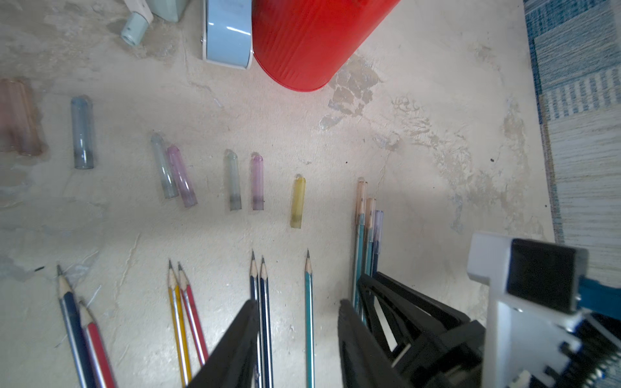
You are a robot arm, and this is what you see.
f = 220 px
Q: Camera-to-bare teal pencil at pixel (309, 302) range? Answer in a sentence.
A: The estimated depth of the bare teal pencil at pixel (309, 302) from the camera is 0.213 metres.
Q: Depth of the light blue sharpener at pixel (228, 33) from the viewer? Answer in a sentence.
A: The distance from the camera to the light blue sharpener at pixel (228, 33) is 0.166 metres.
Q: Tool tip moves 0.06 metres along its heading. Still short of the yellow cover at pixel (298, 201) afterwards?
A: Yes.
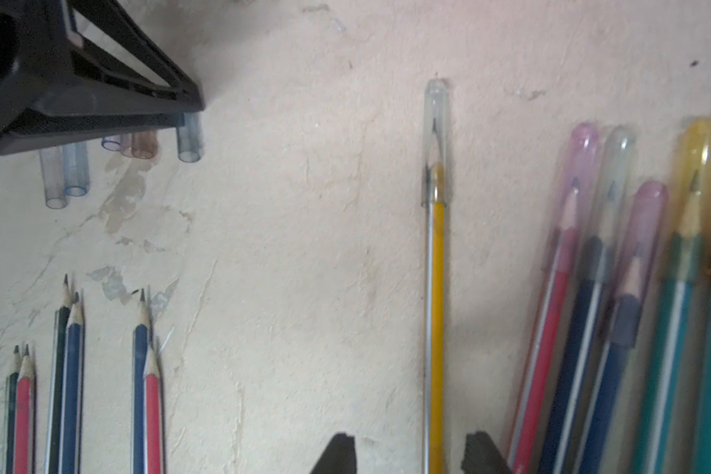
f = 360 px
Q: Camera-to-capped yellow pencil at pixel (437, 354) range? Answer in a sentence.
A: The estimated depth of the capped yellow pencil at pixel (437, 354) from the camera is 0.126 metres.
